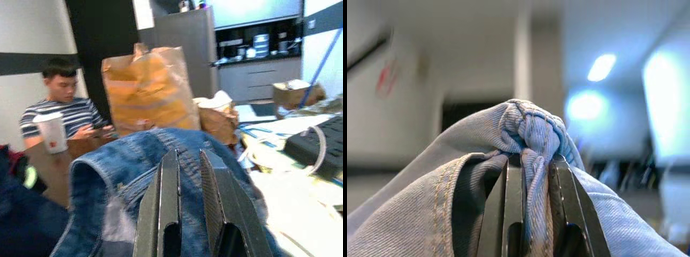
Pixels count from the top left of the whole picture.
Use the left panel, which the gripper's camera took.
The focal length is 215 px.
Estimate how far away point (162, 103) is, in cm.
39.6
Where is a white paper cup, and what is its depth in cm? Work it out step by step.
Position in the image: (52, 133)
Opposite edges: (47, 114), (53, 153)
Size in pixels = √((53 - 47)² + (153 - 114)²) = 39 px
Actual size ≈ 12.6 cm
Distance from the camera = focal length × actual size / size in pixels = 215 × 12.6 / 39 = 69.5 cm
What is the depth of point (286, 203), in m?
0.247
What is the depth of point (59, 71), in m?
1.244
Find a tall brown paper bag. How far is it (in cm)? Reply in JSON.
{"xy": [145, 91], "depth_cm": 38.1}
